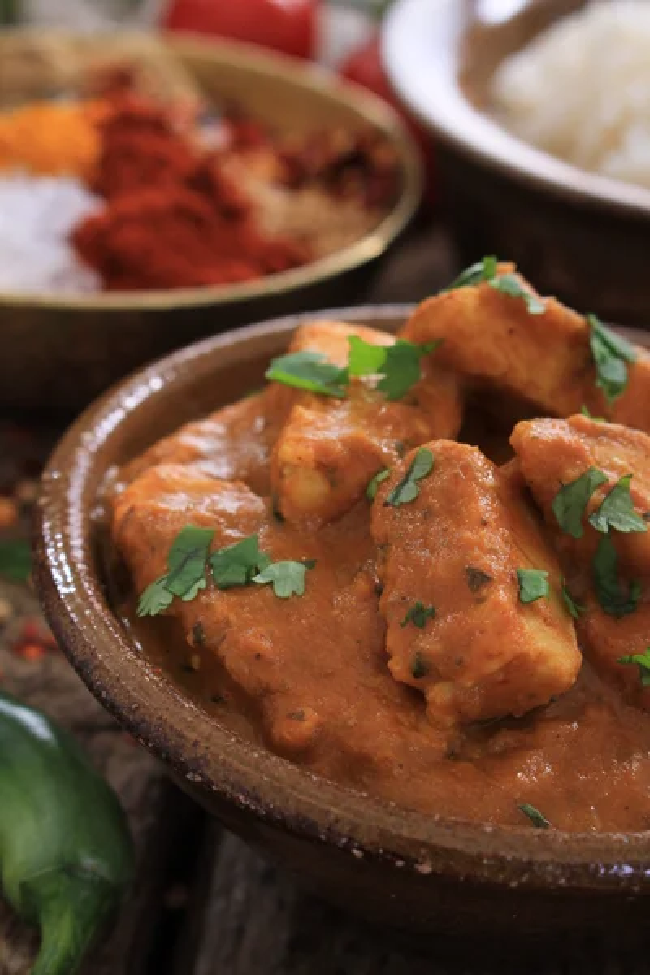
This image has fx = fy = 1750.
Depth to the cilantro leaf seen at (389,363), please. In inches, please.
That's 13.2 in.
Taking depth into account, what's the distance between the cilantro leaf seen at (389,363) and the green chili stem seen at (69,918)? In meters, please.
About 0.123 m apart.
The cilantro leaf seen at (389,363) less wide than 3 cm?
yes
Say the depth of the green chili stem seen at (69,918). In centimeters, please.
I'd estimate 33.5 cm.
